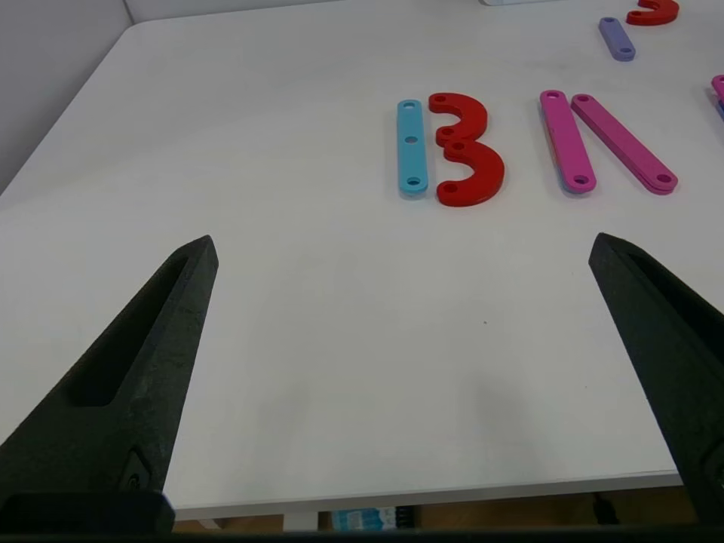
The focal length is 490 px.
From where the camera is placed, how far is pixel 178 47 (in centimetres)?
55.8

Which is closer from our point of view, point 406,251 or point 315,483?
point 315,483

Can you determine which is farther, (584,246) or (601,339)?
(584,246)

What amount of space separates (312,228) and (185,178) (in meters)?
0.12

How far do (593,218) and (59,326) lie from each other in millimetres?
329

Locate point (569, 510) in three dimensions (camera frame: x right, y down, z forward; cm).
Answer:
(9.0, 10.4, 21.0)

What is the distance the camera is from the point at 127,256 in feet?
1.06

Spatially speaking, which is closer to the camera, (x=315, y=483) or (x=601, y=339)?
(x=315, y=483)

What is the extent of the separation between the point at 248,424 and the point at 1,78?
0.41 meters

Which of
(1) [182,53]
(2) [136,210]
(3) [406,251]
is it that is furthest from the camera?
(1) [182,53]

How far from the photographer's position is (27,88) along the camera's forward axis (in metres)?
0.45

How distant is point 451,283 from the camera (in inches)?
10.95

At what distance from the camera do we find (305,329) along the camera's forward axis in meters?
0.27

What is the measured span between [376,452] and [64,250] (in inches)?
10.16

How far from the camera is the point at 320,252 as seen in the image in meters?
0.31

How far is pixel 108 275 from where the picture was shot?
0.31 metres

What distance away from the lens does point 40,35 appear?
1.547 ft

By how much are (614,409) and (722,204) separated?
16.7 cm

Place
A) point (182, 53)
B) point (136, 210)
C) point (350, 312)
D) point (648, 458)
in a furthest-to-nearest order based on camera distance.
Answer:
1. point (182, 53)
2. point (136, 210)
3. point (350, 312)
4. point (648, 458)

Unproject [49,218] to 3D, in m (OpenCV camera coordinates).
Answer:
(-0.231, -0.039, 0.361)

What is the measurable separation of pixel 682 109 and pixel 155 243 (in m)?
0.40

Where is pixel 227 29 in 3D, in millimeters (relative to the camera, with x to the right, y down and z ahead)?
(-160, -289, 578)

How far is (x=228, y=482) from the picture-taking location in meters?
0.22
